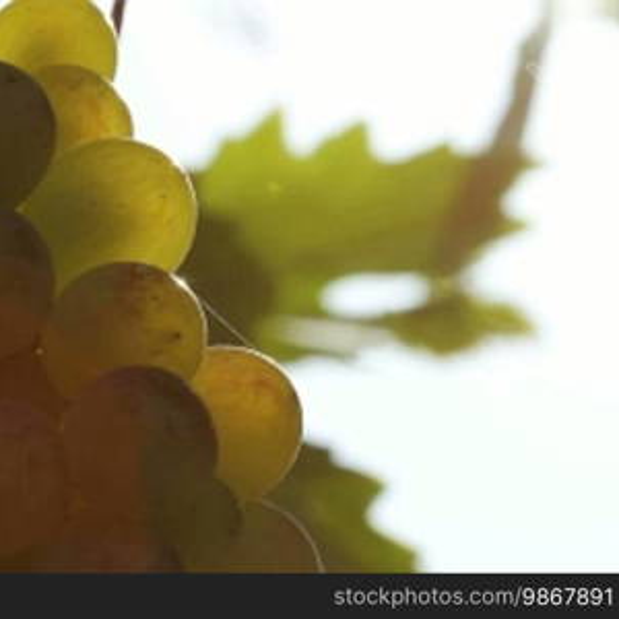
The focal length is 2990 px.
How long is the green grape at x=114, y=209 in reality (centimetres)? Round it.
2 centimeters

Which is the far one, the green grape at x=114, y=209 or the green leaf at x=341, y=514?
the green leaf

